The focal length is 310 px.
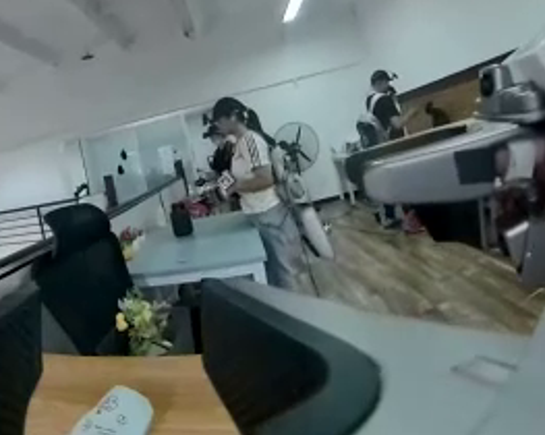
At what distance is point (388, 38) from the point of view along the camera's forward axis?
4821 mm

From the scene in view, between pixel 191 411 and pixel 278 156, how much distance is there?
157.7cm

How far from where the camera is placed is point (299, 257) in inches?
81.50

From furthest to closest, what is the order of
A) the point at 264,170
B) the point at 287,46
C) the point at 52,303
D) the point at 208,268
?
the point at 287,46
the point at 264,170
the point at 208,268
the point at 52,303

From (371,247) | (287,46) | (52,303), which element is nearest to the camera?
(52,303)

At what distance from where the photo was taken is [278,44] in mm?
5043

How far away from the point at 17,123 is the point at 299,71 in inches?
200.28

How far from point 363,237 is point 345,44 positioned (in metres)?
3.378

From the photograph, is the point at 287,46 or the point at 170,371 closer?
the point at 170,371

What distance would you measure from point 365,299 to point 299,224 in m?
1.004

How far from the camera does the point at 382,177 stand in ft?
0.715

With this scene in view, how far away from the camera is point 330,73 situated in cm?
530.0

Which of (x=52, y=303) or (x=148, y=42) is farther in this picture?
(x=148, y=42)

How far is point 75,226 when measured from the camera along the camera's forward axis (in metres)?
0.996

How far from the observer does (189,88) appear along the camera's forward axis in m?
4.780

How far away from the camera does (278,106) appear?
527.5 centimetres

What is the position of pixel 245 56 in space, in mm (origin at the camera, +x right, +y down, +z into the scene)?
(-299, -2670, 4956)

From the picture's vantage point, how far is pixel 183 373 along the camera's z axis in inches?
28.36

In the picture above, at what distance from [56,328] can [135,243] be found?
894 mm

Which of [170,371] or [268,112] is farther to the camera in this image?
[268,112]

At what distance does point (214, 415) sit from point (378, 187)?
22.69 inches

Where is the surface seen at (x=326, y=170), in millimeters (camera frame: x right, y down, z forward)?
(937, -771, 5705)

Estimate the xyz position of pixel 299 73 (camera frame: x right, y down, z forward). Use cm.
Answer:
(58.1, -236.5, 519.2)
